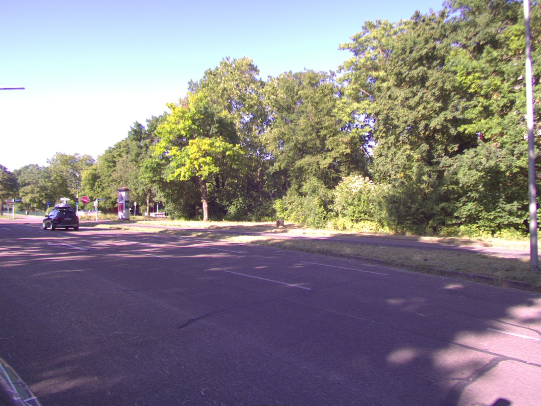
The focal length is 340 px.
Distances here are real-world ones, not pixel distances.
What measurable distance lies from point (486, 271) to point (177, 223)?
32.9 metres

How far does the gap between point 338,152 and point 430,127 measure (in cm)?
1547

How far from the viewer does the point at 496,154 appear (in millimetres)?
13230

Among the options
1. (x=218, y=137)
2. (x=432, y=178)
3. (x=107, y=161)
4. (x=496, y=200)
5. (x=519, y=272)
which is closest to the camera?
(x=519, y=272)

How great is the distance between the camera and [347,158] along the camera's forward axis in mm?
31847

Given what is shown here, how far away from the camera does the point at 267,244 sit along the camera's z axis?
15677mm

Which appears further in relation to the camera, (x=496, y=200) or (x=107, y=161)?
(x=107, y=161)

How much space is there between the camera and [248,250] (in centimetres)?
1415

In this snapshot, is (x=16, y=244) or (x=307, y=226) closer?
(x=16, y=244)

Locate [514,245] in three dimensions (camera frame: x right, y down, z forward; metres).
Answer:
(9.47, 1.62, 13.12)

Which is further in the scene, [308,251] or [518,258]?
[308,251]

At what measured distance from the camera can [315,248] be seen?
13.4 metres

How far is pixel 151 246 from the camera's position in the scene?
15.3 m

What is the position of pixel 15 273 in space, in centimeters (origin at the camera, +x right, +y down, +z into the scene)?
(-601, 161, 795)

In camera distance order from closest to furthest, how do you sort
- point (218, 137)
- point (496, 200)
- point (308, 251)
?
1. point (308, 251)
2. point (496, 200)
3. point (218, 137)

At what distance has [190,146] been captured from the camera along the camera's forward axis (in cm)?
3292

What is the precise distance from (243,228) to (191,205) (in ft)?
43.8

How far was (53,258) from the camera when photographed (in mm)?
10551

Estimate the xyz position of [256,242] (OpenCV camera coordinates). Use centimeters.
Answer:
(-68, 190, 1658)

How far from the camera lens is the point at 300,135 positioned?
102 ft

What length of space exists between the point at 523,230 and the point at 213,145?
22.0 m

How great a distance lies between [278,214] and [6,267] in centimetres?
2392

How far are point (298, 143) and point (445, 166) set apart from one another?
15.5m
